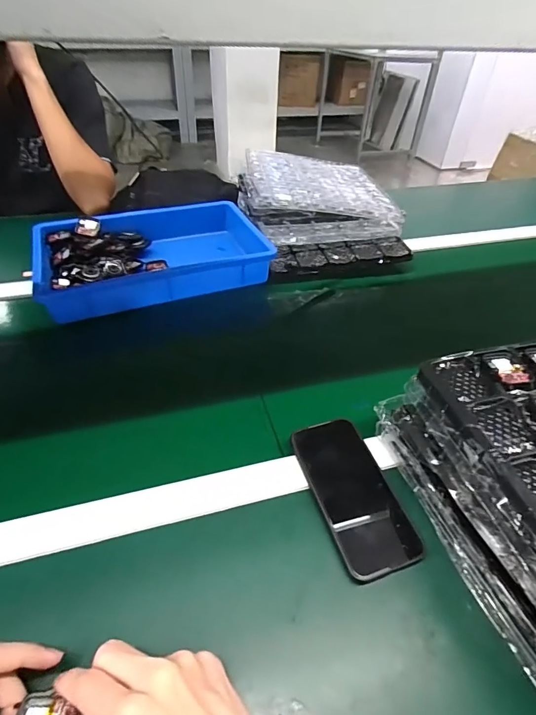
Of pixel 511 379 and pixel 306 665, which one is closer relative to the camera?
pixel 306 665

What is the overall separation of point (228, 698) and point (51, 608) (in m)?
0.18

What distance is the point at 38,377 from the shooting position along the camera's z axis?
1.20 meters

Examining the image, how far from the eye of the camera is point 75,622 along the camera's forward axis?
0.35 m

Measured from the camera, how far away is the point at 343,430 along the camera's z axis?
454mm

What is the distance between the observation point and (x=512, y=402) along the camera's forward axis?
356 millimetres

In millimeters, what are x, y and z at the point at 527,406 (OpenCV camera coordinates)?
(232, 44, 354)

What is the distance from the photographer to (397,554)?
1.187ft

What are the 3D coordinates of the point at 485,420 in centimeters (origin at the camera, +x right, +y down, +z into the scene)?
(19.1, 5.6, 34.7)

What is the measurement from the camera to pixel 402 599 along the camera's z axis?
1.143ft

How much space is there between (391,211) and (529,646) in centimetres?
69.6

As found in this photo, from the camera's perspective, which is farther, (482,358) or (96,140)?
(96,140)

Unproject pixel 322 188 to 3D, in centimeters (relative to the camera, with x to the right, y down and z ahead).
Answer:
(10.4, -32.6, 76.5)

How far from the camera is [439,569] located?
1.202ft

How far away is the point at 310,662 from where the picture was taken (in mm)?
314

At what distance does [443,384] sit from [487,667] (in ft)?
0.75

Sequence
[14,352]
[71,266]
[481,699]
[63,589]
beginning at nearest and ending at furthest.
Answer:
[481,699], [63,589], [71,266], [14,352]

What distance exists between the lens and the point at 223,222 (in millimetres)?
826

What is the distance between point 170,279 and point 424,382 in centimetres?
40.7

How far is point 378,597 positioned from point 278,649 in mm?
97

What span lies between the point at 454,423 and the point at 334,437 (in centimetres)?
13.6

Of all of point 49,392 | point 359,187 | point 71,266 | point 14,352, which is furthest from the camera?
point 49,392

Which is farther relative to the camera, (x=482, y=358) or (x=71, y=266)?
(x=71, y=266)
